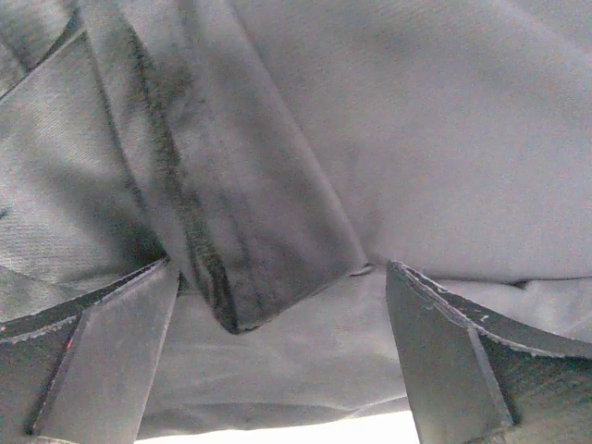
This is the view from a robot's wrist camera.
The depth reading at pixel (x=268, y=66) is 5.1 in.
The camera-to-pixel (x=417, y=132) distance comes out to 6.3 in.
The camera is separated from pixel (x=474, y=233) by 8.0 in.
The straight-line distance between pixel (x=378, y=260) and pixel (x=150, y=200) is 4.6 in.
